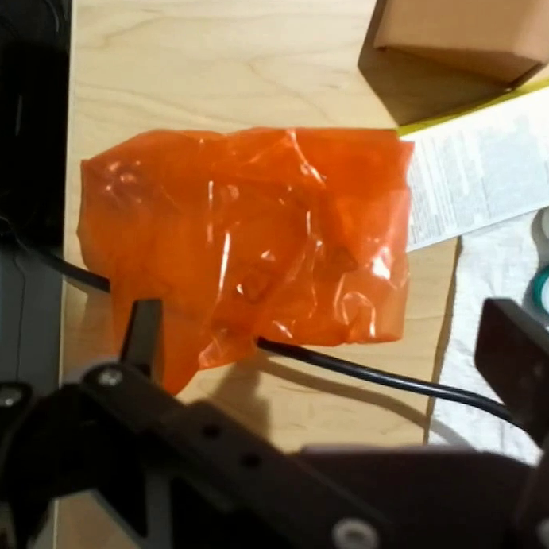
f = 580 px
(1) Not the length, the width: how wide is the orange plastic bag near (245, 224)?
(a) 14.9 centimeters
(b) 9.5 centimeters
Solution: b
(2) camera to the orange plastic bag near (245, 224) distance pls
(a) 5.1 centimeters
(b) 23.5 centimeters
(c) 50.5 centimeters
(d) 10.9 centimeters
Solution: b
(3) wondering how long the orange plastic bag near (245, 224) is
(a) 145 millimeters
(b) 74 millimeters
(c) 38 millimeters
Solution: a
